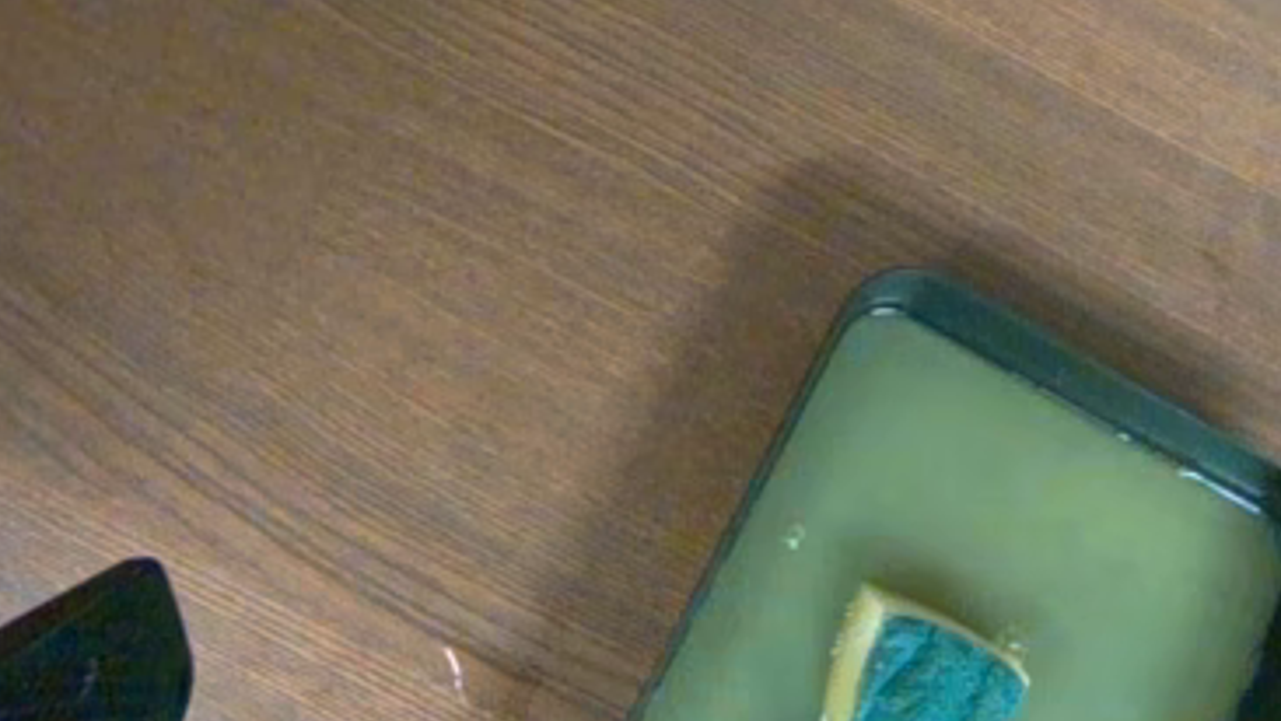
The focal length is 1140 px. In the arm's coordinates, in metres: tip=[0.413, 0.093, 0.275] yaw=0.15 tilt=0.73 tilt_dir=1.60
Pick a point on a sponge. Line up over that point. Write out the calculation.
Sponge: pixel (925, 687)
Spot straight below the gripper: (649, 552)
Error right in the picture ≈ 0.083 m
Error up in the picture ≈ -0.038 m
Picture right, in the arm's axes = (cos(yaw), sin(yaw)) = (cos(0.15), sin(0.15)) = (0.989, 0.149)
Picture up, in the arm's axes = (-sin(yaw), cos(yaw)) = (-0.149, 0.989)
Move = error right × picture right + error up × picture up = 0.083 × (0.989, 0.149) + (-0.038) × (-0.149, 0.989) = (0.088, -0.025) m
Goal = tip + move = (0.413, 0.093) + (0.088, -0.025) = (0.501, 0.068) m
Distance to move = √(0.088² + (-0.025)²) = 0.091 m
Lined up before moving (within 0.02 m)? 0.091 ≥ 0.02, so no
